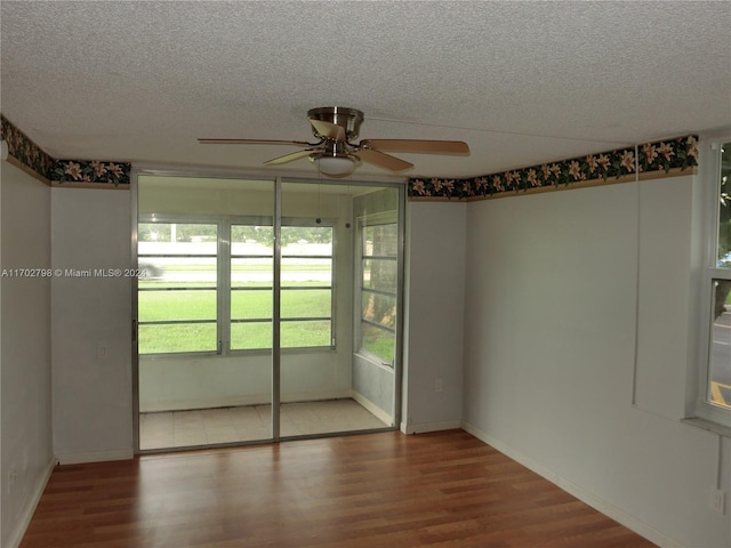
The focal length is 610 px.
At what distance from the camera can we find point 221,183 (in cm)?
488

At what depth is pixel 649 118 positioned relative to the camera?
9.35 ft

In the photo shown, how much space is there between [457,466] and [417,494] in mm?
643

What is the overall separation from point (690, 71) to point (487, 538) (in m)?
2.67

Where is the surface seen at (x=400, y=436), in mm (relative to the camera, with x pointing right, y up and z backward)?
(305, -1424, -5316)

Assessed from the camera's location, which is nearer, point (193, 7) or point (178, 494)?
point (193, 7)

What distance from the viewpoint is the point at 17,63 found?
2094mm

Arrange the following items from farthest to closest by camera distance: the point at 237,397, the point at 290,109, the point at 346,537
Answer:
the point at 237,397, the point at 346,537, the point at 290,109

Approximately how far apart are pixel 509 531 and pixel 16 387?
2933 millimetres

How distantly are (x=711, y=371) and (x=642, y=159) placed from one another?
1.25m

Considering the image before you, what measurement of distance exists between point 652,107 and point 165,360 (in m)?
3.86

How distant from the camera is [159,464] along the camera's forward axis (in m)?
4.57

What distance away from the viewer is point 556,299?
170 inches

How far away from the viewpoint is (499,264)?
16.4ft

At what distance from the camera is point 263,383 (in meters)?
5.13

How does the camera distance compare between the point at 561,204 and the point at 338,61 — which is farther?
the point at 561,204

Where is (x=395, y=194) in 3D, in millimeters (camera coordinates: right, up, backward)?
(270, 707, -5414)

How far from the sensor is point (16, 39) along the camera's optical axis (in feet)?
6.07

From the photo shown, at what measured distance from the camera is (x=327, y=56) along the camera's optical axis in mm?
2004

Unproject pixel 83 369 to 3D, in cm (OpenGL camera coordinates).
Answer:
(-212, -72, -458)

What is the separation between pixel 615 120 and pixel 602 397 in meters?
1.83

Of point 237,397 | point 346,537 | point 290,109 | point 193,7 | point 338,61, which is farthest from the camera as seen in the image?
point 237,397

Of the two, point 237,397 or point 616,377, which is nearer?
point 616,377
